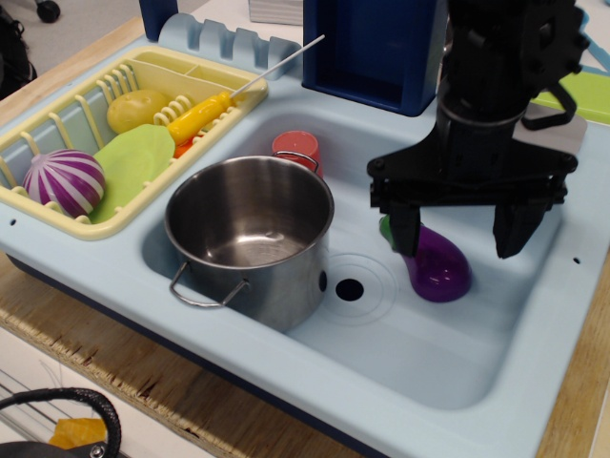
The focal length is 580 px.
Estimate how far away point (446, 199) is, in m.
0.31
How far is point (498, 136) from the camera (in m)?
0.26
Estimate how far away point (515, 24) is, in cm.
22.8
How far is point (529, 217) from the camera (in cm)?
30.0
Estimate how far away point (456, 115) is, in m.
0.25
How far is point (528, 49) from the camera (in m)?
0.21
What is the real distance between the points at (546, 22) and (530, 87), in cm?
2.9
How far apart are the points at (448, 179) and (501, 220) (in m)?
0.07
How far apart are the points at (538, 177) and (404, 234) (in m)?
0.07
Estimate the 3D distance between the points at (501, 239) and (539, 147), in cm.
6.3
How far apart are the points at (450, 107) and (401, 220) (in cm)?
7.4
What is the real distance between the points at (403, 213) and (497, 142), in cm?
6.1
